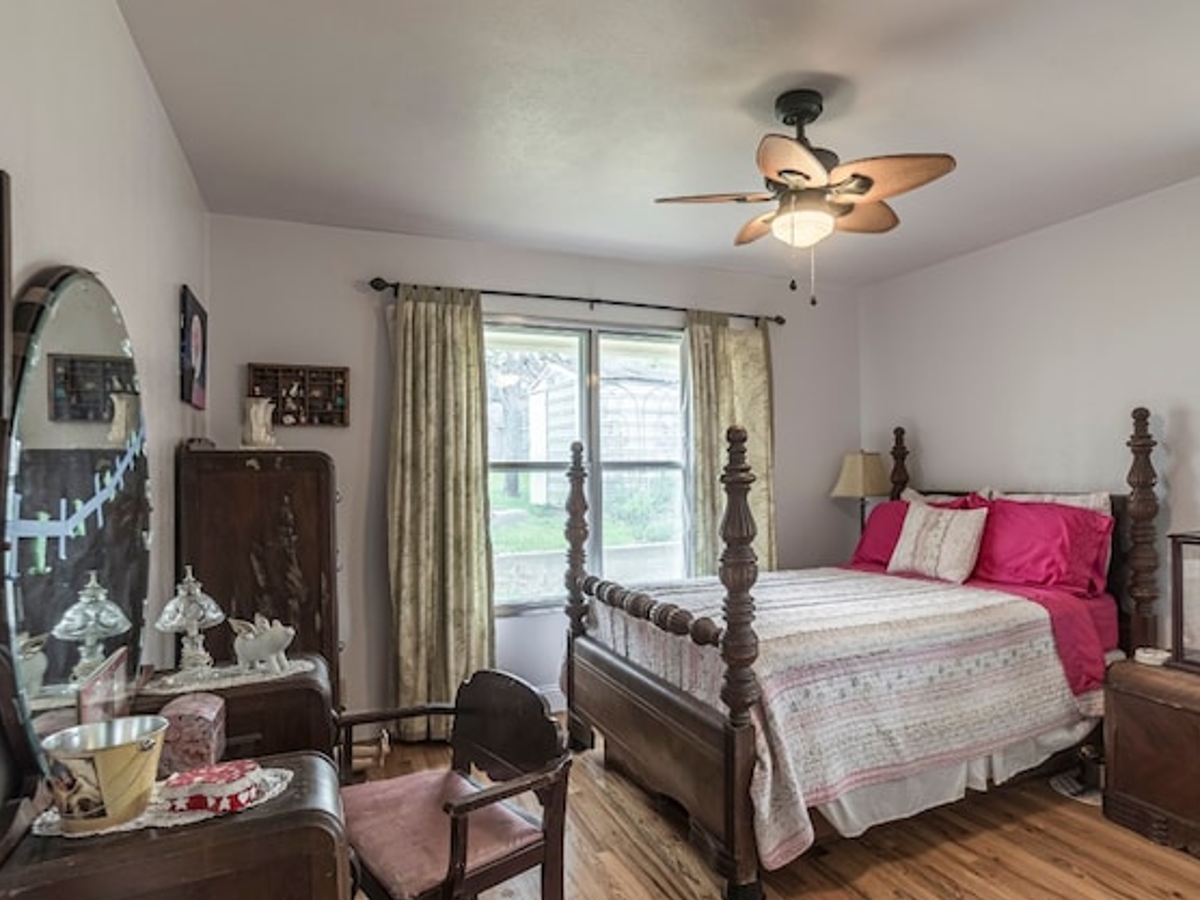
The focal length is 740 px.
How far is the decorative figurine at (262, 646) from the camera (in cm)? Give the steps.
Opposite edges: (233, 631), (295, 631)
Physical size ~ 17.3 cm
Size in pixels = 295 - 233 = 62 px
Depth = focal length * physical size / size in pixels = 740 * 17.3 / 62 = 206.5 cm
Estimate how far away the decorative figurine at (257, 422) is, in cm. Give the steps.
Opposite edges: (259, 396), (258, 447)
Physical size ~ 21.8 cm
Size in pixels = sqrt((259 - 258)**2 + (447 - 396)**2) = 51 px
Depth = focal length * physical size / size in pixels = 740 * 21.8 / 51 = 316.3 cm
